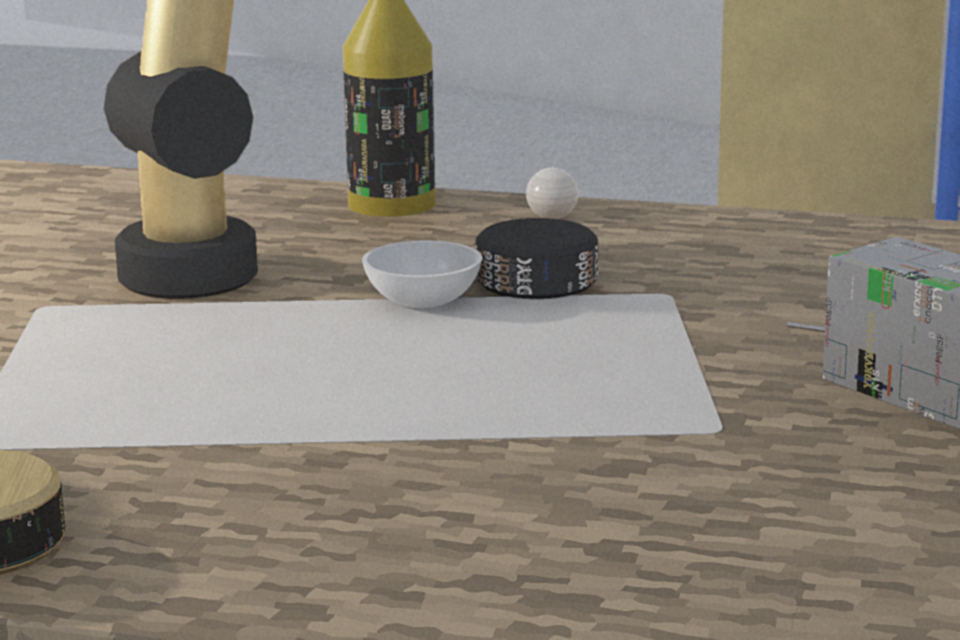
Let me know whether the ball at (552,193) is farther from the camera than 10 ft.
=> no
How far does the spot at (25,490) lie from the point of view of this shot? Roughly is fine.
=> 3 ft
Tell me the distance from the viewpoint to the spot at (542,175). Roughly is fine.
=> 5 ft
